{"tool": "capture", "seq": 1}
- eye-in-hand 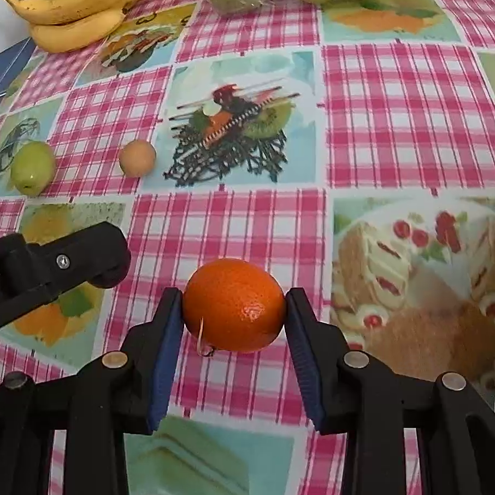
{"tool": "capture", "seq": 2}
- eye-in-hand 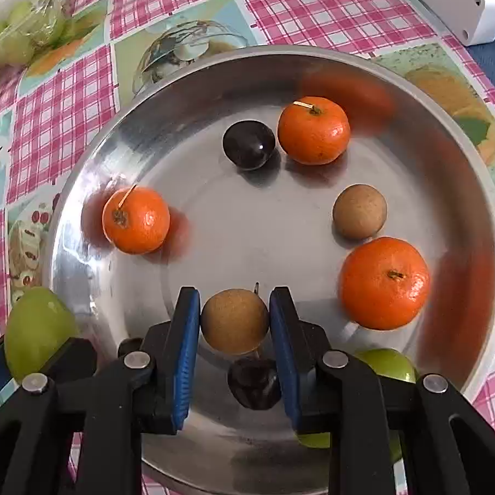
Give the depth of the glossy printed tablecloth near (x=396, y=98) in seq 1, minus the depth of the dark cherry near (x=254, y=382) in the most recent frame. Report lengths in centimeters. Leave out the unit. 5.6
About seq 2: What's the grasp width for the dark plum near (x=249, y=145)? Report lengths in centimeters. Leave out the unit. 2.7
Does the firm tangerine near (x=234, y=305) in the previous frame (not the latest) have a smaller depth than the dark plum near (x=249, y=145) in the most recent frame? yes
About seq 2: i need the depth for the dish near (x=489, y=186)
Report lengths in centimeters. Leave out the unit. 11.4
